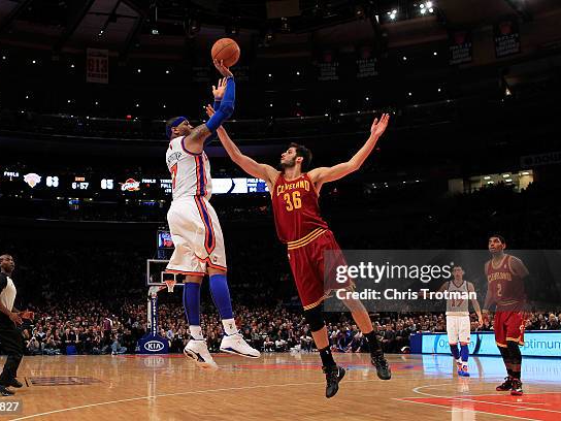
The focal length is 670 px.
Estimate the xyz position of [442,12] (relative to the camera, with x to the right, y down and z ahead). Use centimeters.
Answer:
(799, -972, 3292)

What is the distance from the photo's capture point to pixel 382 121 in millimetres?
7576

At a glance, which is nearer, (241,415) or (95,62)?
(241,415)

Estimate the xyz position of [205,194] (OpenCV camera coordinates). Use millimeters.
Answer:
(-781, -167, 6931)

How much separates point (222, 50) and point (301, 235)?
219 centimetres

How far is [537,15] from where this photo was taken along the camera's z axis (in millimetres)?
33768

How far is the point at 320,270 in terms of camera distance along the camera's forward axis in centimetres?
742

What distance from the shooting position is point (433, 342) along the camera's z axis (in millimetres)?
24038

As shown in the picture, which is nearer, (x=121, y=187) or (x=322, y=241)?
(x=322, y=241)

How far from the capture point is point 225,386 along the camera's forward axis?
39.1ft

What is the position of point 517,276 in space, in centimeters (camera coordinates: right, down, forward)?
(376, 104, 1064)

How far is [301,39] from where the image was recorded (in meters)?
37.8

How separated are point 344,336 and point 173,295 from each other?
38.4 ft

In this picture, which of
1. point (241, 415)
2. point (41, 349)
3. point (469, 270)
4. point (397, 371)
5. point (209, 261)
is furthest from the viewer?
point (469, 270)

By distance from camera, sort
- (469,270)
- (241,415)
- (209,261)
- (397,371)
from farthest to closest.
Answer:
1. (469,270)
2. (397,371)
3. (241,415)
4. (209,261)

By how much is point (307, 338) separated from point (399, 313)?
4306mm

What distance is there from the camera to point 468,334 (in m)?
14.5

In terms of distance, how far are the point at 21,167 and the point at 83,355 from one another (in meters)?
15.0

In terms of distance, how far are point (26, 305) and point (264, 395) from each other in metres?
25.2

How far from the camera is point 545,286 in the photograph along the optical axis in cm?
2749

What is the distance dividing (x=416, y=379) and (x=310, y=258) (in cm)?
673

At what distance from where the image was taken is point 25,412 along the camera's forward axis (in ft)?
26.7

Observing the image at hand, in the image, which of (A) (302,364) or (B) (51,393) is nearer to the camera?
(B) (51,393)
